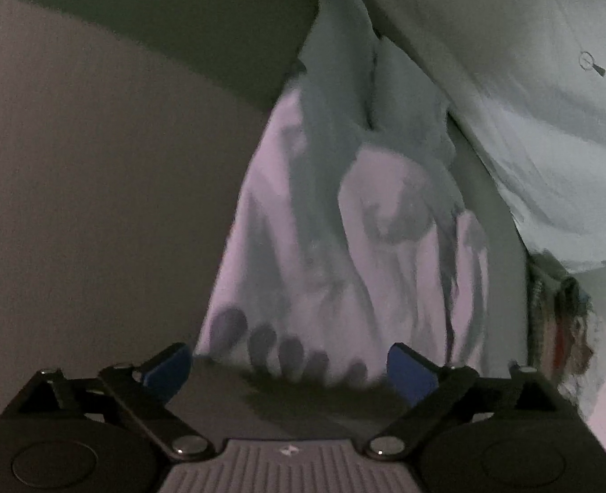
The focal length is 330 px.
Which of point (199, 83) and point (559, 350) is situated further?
point (559, 350)

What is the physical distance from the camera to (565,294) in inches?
22.29

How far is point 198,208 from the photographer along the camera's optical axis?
20.2cm

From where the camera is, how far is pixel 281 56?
28.8cm

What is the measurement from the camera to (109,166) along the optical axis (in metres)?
0.171

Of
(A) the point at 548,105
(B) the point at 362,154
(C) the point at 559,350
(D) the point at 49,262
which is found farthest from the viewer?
(C) the point at 559,350

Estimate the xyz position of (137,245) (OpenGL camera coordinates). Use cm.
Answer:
(-9.3, 0.2, -17.2)

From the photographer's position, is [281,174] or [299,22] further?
[299,22]

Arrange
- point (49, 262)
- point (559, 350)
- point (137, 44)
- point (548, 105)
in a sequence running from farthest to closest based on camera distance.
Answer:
point (559, 350) → point (548, 105) → point (137, 44) → point (49, 262)

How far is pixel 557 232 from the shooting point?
2.028ft

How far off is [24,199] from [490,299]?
0.574m

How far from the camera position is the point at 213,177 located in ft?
0.703

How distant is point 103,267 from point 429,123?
0.352 m

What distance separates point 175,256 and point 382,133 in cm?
23.1

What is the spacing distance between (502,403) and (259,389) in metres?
0.156

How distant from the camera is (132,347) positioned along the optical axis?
0.514 feet

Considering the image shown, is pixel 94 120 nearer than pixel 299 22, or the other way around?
pixel 94 120

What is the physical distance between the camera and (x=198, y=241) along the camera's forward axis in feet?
0.647

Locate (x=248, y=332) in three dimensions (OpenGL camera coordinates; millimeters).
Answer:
(-33, -53, -199)

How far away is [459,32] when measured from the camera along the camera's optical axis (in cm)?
37.5

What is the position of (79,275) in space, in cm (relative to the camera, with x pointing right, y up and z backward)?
(-11.7, -1.4, -14.7)

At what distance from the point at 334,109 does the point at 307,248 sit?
5.90 inches

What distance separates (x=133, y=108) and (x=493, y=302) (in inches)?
21.49
